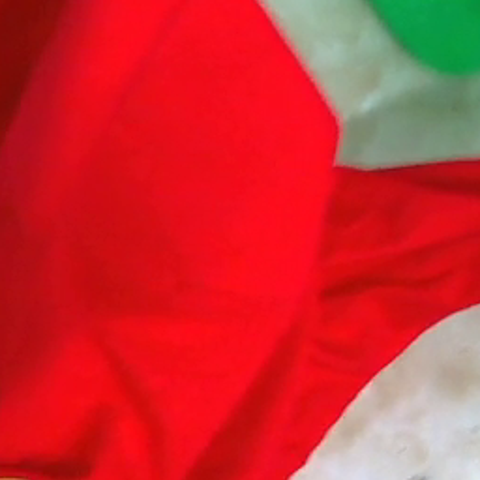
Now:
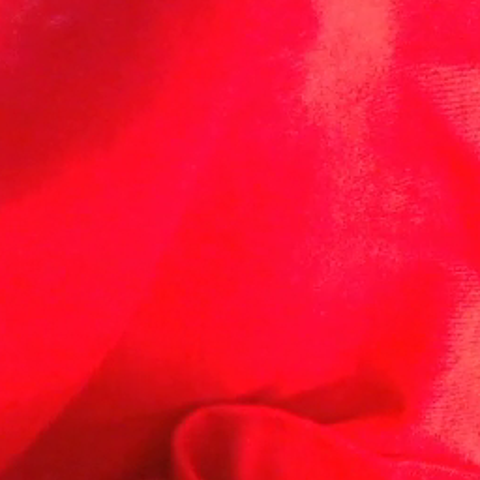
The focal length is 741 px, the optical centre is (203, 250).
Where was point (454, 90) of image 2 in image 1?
[110, 327]
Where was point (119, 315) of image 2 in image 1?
out of view
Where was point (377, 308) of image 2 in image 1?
[79, 424]
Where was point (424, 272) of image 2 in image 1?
[100, 408]
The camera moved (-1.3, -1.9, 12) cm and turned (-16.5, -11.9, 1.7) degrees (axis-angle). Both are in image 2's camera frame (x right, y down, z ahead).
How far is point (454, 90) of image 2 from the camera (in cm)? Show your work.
In image 1: (110, 327)
Lens distortion: small
Without the rotation = (110, 327) rotated by (16.5, 11.9, -1.7) degrees = (265, 112)
Shift in x = 265 - 454 = -189 px
Pixels from centre = 265 - 203 = 62 px
Depth = (focal length · move right - pixels from centre · move ahead) / shift = (741 · (-1.3) - 62 · 12) / (-189) = (-963.3 - 744) / (-189) = -1707.3 / (-189) = 9.0 cm
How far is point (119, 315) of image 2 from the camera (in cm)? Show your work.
In image 1: out of view, so can't triangulate
Depth by eye ≈ 8.5 cm
